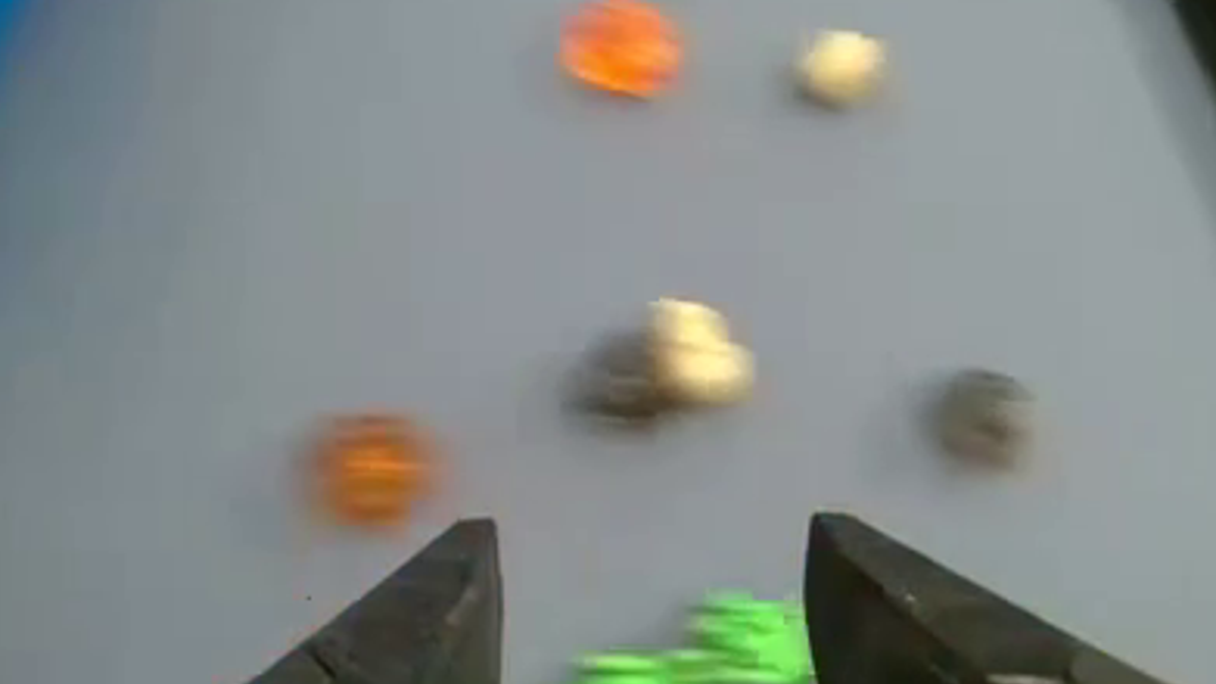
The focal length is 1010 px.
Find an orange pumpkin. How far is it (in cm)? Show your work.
Pixel: (371, 464)
Edge pixels: (373, 411), (373, 526)
Size in the image = 526 − 411 = 115 px
True size ≈ 2.4 cm
Depth = focal length × true size / size in the image = 1010 × 2.4 / 115 = 21.1 cm
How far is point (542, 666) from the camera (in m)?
0.212
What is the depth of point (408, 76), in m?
0.237
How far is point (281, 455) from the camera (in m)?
0.207
